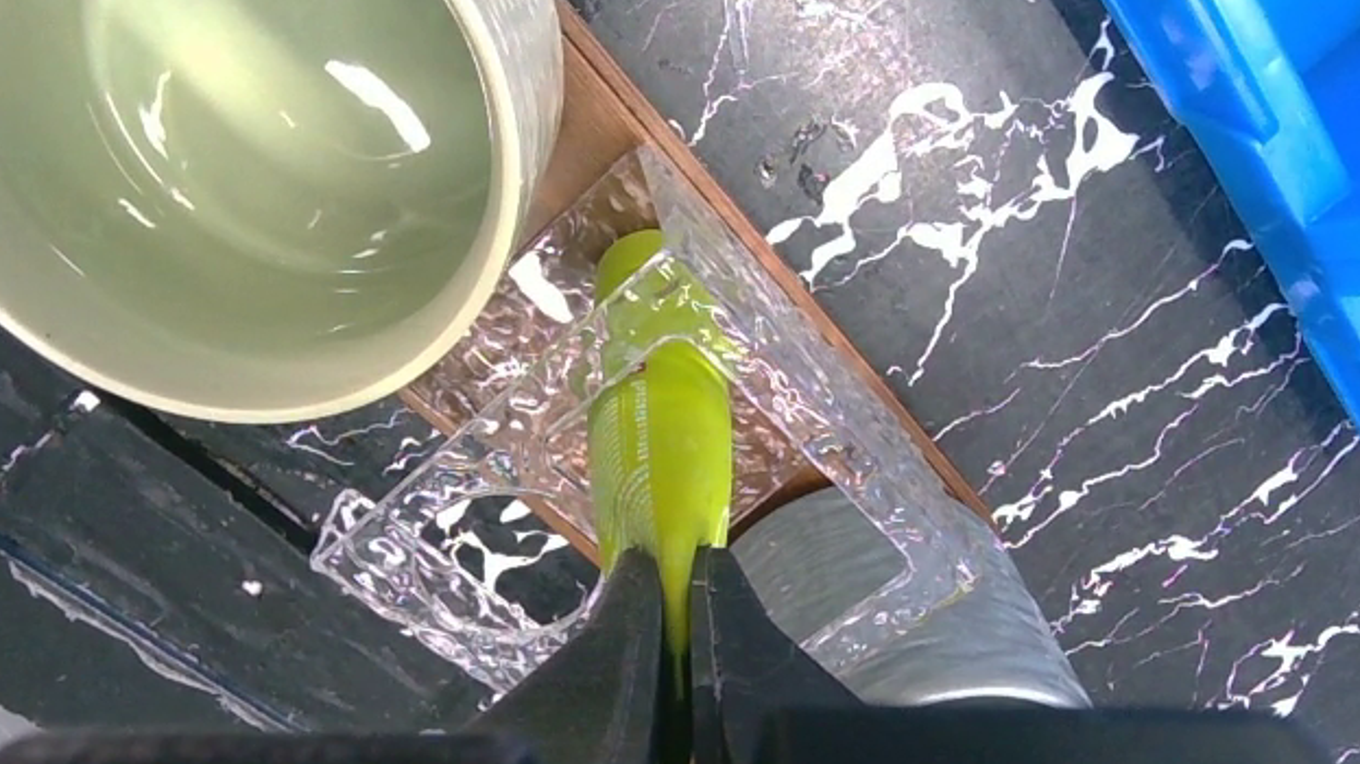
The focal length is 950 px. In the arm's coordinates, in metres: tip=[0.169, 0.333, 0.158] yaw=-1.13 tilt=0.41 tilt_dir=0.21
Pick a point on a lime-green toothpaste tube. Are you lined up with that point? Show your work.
Lime-green toothpaste tube: pixel (658, 428)
Going straight down, the gripper lands at: (640, 525)
Offset right in the picture ≈ 0.003 m
Offset up in the picture ≈ 0.013 m
Picture right, in the arm's axes = (cos(yaw), sin(yaw)) = (cos(-1.13), sin(-1.13)) = (0.427, -0.904)
Picture up, in the arm's axes = (-sin(yaw), cos(yaw)) = (0.904, 0.427)
Move = offset right · picture right + offset up · picture up = 0.003 · (0.427, -0.904) + 0.013 · (0.904, 0.427) = (0.013, 0.003) m
Goal = tip + move = (0.169, 0.333) + (0.013, 0.003) = (0.182, 0.336) m
Length of the move = √(0.013² + 0.003²) = 0.013 m
Lined up (within 0.02 m)? 0.013 < 0.02, so yes
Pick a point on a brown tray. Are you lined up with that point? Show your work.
Brown tray: pixel (610, 92)
Going straight down, the gripper lands at: (640, 525)
Offset right in the picture ≈ 0.000 m
Offset up in the picture ≈ 0.054 m
Picture right, in the arm's axes = (cos(yaw), sin(yaw)) = (cos(-1.13), sin(-1.13)) = (0.427, -0.904)
Picture up, in the arm's axes = (-sin(yaw), cos(yaw)) = (0.904, 0.427)
Move = offset right · picture right + offset up · picture up = 0.000 · (0.427, -0.904) + 0.054 · (0.904, 0.427) = (0.049, 0.023) m
Goal = tip + move = (0.169, 0.333) + (0.049, 0.023) = (0.218, 0.356) m
Length of the move = √(0.049² + 0.023²) = 0.054 m
Lined up (within 0.02 m)? 0.054 ≥ 0.02, so no
